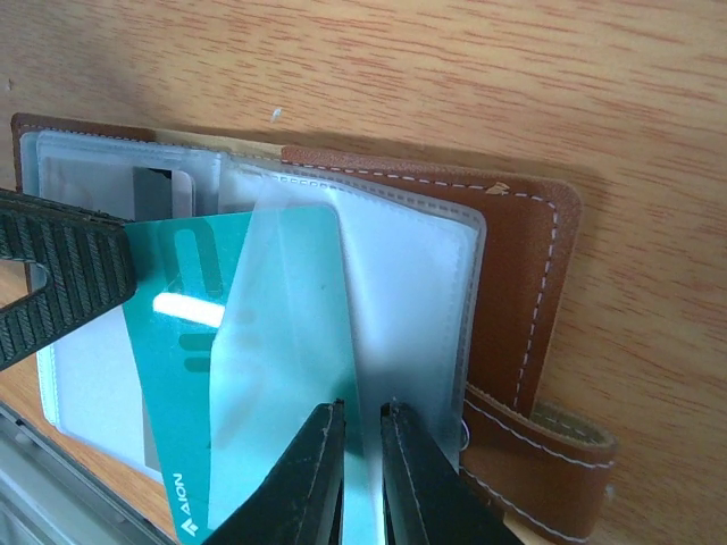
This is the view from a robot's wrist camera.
Operator: Say which is more distant from the camera: the point at <408, 402> or the point at <69, 151>.
Robot: point at <69, 151>
Operator: Say which is more distant from the camera: the point at <86, 327> or the point at <327, 260>.
Robot: point at <86, 327>
Operator: Estimate depth: the point at <477, 468>. In cm, please. Leave out the unit.
Robot: 9.5
